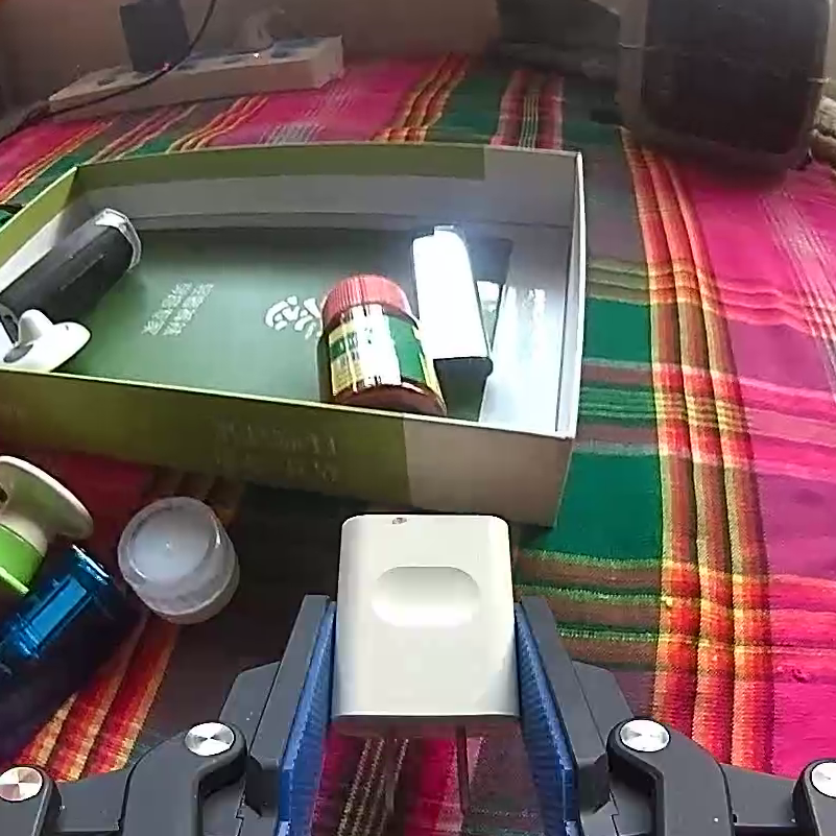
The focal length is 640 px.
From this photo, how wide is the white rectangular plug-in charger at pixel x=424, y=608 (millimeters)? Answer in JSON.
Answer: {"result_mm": 31}
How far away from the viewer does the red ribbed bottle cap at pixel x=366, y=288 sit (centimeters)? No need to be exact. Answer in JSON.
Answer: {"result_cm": 18}
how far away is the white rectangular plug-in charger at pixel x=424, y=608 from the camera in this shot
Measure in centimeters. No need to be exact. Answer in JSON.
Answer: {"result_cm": 11}
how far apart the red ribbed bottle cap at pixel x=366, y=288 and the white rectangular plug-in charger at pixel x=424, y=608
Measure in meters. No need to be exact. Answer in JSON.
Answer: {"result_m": 0.10}
